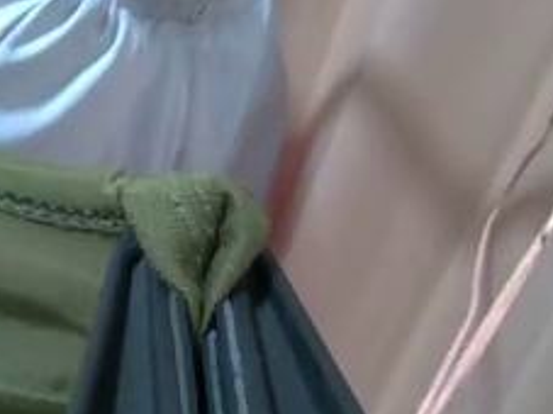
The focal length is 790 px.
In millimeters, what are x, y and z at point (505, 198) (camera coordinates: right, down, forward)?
(154, -4, 584)

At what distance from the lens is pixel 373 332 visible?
0.633 m

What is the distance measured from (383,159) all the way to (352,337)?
14.1cm

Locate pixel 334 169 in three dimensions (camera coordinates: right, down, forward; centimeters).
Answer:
(4.3, -2.9, 64.6)

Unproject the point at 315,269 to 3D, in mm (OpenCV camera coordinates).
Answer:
(30, 51, 657)

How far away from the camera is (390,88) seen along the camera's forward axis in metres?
0.624

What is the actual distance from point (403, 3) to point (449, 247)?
0.180m

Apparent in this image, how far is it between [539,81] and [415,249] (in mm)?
141

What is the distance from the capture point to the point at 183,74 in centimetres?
52.8

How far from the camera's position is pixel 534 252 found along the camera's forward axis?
0.571 m

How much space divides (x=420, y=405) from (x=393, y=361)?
1.48 inches

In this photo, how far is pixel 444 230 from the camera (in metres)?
0.606

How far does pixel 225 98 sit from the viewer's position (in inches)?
22.06

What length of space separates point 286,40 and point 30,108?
10.31 inches

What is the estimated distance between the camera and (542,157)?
0.574 m

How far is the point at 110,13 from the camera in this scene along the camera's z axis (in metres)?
0.474

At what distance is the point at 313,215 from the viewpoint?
656 millimetres
